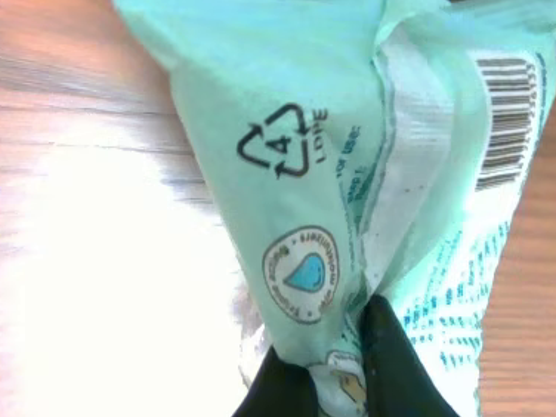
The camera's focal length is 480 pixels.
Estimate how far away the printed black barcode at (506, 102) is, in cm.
9.8
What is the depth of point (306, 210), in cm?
7.8
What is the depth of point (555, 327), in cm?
13.5
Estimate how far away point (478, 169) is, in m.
0.095
